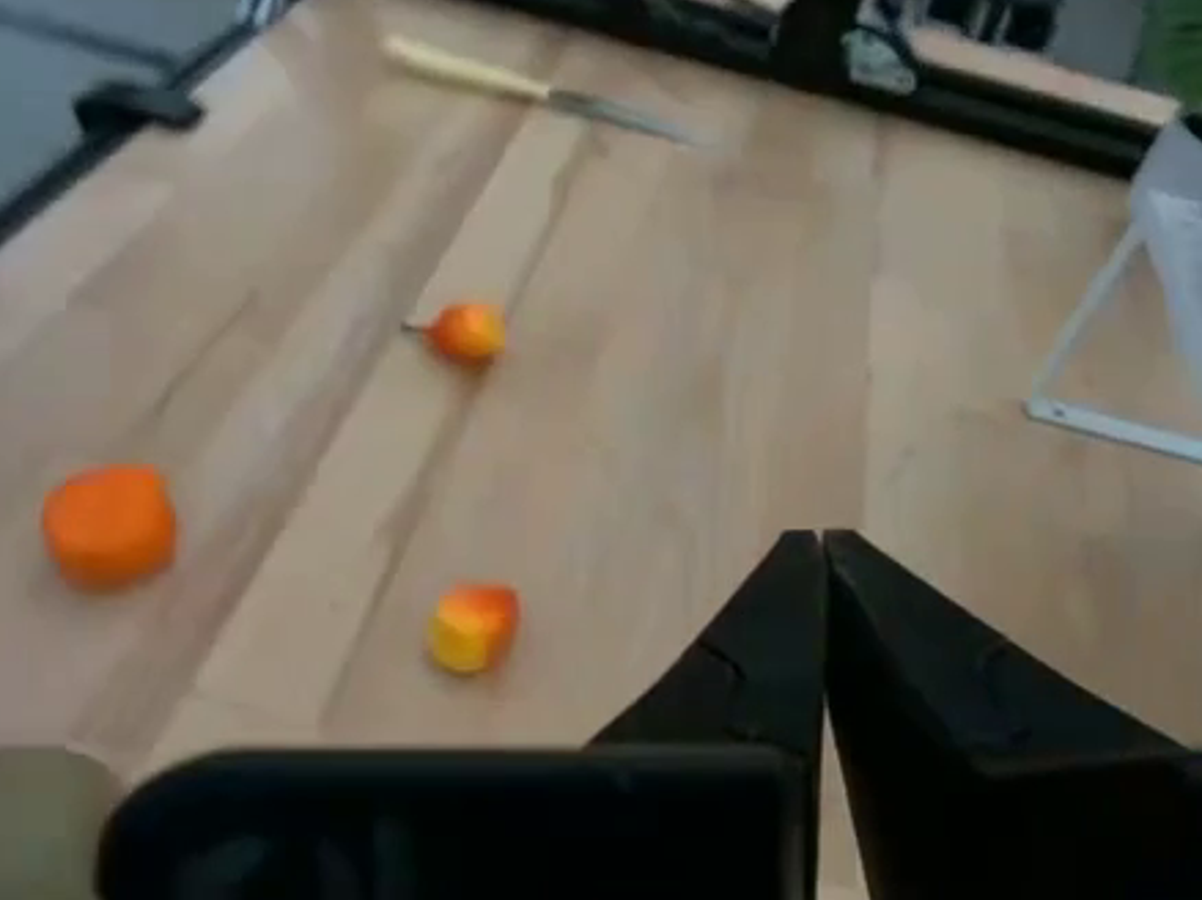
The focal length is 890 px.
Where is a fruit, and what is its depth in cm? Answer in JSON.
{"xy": [105, 508], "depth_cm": 29.9}
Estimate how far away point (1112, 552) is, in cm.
42.6
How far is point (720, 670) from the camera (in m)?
0.069
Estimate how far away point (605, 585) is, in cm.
35.5
